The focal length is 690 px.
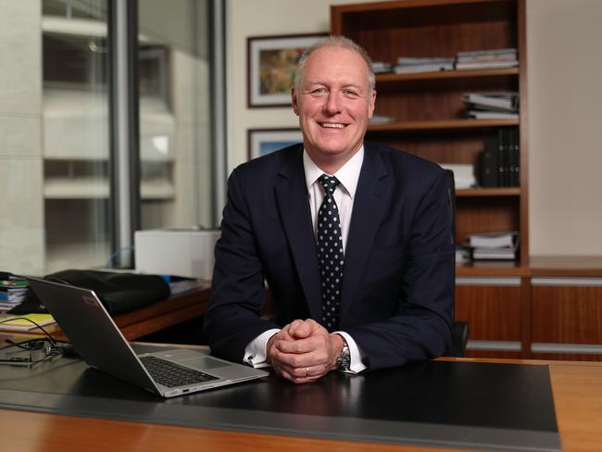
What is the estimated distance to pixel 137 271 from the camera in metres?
3.09

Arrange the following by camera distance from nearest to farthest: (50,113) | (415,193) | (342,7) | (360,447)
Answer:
(360,447), (415,193), (50,113), (342,7)

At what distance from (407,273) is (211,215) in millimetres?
2918

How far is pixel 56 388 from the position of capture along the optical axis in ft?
4.33

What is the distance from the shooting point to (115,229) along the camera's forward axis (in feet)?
11.2

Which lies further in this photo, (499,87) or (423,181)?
(499,87)

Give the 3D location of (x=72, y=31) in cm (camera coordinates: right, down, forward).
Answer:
(-100, -85, 301)

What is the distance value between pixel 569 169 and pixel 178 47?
2.33 meters

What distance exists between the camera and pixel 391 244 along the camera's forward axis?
6.15ft

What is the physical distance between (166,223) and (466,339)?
215 centimetres

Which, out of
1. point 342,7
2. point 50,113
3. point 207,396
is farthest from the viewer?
point 342,7

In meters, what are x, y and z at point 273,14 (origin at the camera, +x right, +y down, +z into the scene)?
(-0.17, -1.30, 4.23)

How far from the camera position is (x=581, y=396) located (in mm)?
1246

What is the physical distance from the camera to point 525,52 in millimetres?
3436

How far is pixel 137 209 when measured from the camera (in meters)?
3.48

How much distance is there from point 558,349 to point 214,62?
9.04 feet

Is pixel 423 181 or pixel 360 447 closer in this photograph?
pixel 360 447

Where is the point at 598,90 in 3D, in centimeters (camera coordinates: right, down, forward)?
(163, -74, 377)

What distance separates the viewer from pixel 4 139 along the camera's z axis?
255 centimetres

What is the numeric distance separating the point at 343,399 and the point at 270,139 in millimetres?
3141

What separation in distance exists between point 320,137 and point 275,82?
7.94ft

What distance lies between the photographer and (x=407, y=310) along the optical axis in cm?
179
